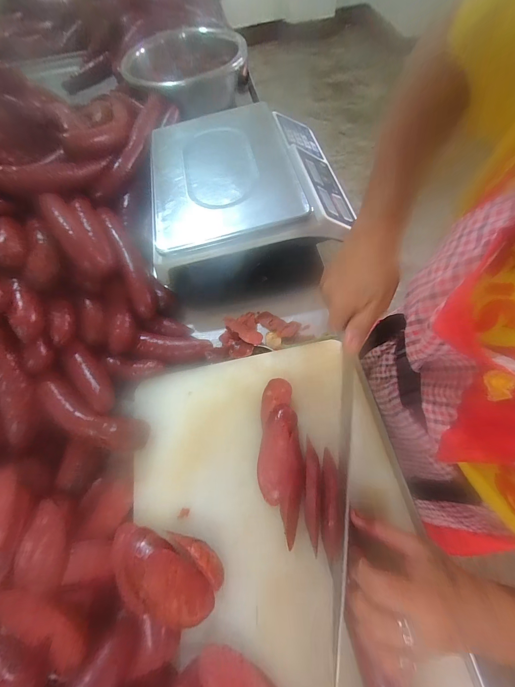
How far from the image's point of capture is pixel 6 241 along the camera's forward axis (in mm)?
348

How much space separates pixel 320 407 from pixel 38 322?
1.168 feet

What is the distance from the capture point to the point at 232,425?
36.0 cm

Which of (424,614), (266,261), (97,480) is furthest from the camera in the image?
(266,261)

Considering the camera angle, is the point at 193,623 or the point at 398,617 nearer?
the point at 398,617

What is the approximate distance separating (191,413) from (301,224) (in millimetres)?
300

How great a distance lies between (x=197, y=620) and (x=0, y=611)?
0.554 ft

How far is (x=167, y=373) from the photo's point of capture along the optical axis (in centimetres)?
39.5

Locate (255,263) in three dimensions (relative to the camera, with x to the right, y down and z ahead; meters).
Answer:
(-0.002, -0.143, 0.488)

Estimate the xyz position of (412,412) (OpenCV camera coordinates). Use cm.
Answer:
(16.7, 7.2, 30.3)

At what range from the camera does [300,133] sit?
21.24 inches

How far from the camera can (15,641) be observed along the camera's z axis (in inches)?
9.97

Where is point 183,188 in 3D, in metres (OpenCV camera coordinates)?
(-0.118, -0.251, 0.439)

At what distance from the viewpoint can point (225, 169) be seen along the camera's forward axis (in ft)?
1.446

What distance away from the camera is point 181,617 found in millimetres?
270

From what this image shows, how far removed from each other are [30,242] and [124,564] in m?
0.398

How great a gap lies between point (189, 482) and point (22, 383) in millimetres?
230

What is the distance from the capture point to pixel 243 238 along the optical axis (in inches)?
15.53

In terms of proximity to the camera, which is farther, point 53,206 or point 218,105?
point 218,105

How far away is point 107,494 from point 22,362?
187mm

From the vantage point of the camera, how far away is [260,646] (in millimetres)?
277

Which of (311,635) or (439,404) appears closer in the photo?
(439,404)

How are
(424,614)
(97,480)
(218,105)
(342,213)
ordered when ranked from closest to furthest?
(424,614) → (97,480) → (342,213) → (218,105)
